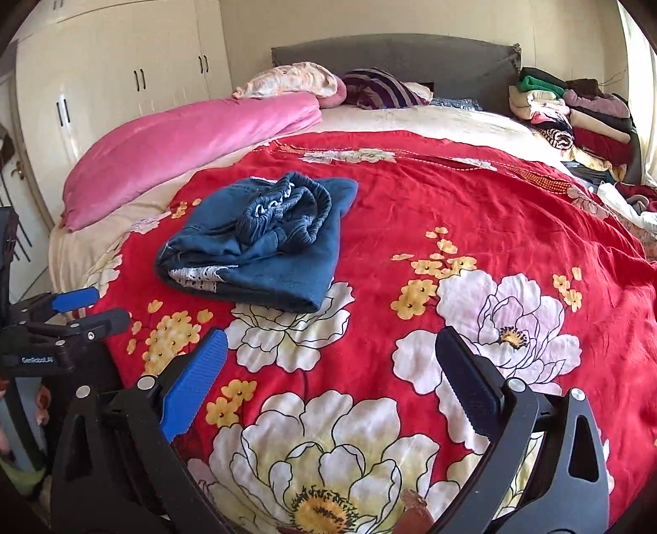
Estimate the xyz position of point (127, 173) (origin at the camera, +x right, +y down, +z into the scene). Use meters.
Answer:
(-0.582, -0.265, 0.539)

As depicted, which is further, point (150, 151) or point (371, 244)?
point (150, 151)

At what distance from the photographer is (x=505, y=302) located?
18.6 centimetres

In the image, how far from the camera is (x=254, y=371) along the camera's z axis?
17.8cm

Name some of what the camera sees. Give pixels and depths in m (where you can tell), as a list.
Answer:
- rolled pink quilt (183, 139): 0.630 m
- wide bed (434, 119)
- grey padded headboard (413, 56): 1.400 m
- red flowered blanket (455, 211): 0.316 m

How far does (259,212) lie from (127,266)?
0.24m

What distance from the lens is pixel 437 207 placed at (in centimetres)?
32.6

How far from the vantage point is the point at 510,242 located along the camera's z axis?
24.8cm

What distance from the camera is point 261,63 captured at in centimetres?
200.8

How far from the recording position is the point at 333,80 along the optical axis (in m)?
1.19

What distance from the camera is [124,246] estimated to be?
1.040ft

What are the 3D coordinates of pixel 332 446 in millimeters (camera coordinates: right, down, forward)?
(2, 112, 132)

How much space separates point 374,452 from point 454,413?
0.06 meters

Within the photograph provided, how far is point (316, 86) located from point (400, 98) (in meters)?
0.51

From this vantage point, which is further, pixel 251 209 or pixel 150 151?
pixel 150 151

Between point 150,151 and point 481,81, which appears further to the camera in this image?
point 481,81

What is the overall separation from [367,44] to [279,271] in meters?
2.22

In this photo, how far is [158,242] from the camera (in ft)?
1.08
